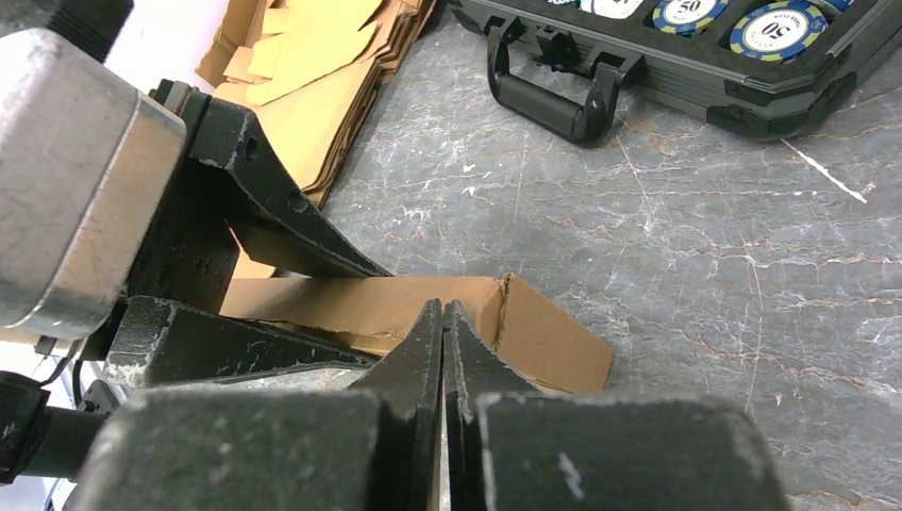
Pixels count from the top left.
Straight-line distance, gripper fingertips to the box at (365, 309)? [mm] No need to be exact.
41 mm
